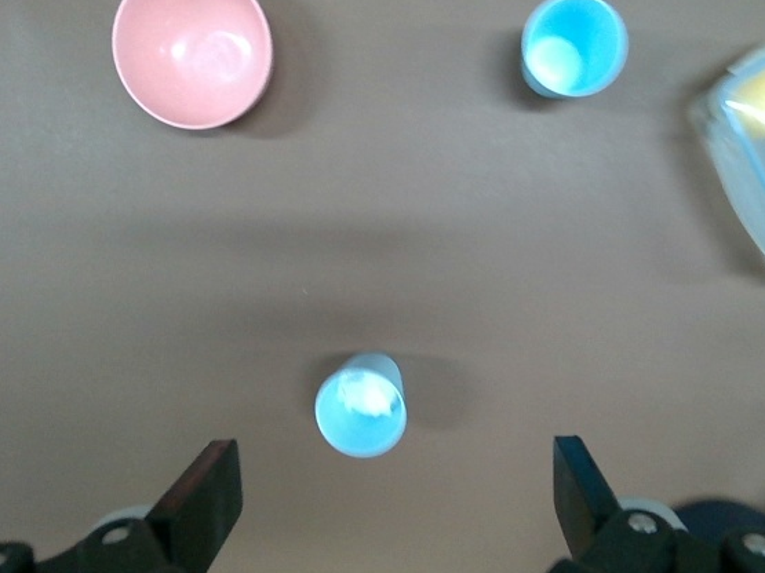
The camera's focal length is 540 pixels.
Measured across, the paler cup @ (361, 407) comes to 80mm.
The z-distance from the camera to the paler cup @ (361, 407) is 503mm.
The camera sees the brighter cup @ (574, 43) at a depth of 474mm.
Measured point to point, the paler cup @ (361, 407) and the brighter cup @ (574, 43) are 386mm apart.
